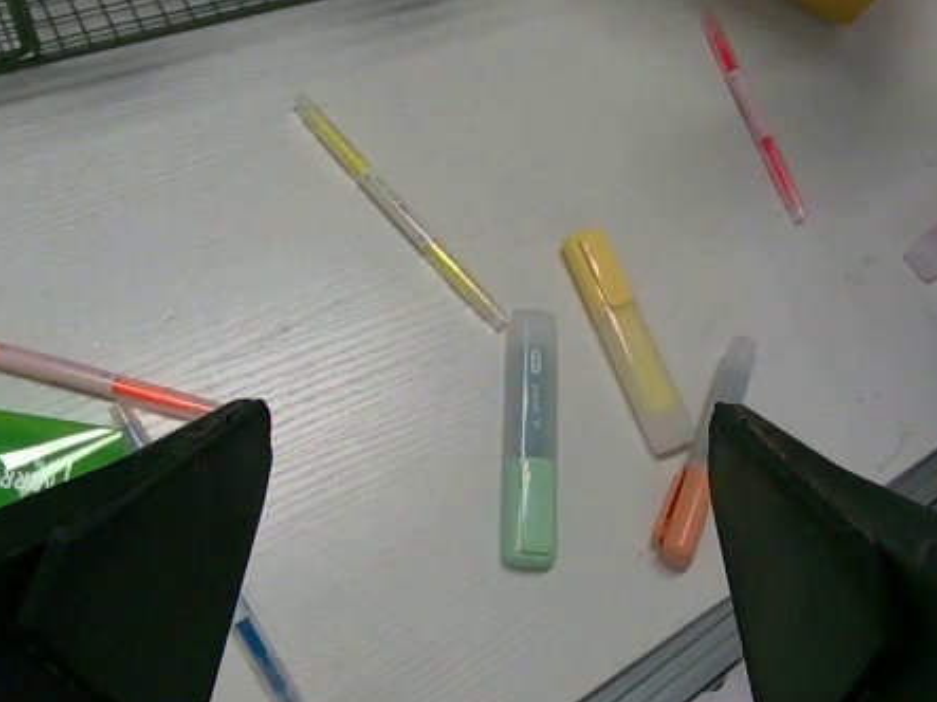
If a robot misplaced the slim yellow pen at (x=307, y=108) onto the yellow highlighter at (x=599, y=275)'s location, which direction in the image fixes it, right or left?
Left.

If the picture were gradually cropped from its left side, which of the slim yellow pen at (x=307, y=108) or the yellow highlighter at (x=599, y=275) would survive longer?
The yellow highlighter.

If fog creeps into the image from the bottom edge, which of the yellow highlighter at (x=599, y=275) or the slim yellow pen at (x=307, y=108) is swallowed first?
The yellow highlighter.

